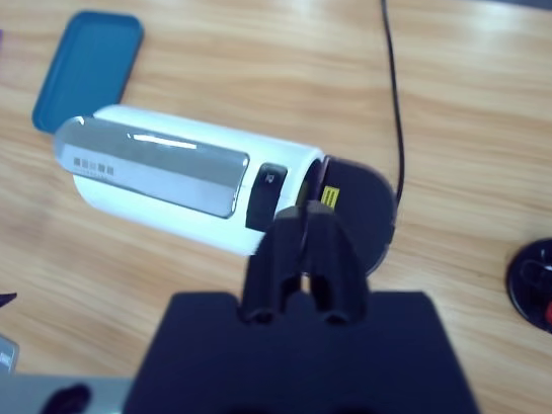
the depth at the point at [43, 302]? From the viewpoint of this photo, the point at [43, 302] is 52.0 cm away.
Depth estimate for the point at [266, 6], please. Along the camera's viewing axis, the point at [266, 6] is 48.9 cm out.
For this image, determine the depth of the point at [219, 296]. Relative to the camera, the point at [219, 296] sits at a depth of 5.9 cm.
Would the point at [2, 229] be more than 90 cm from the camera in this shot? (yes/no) no
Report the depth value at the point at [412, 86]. Relative to the camera, the point at [412, 86] sits at a depth of 40.9 cm.
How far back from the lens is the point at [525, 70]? From the lens, the point at [525, 70] is about 37.4 cm away.
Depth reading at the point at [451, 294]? The range from the camera to the point at [451, 294] is 35.7 cm.
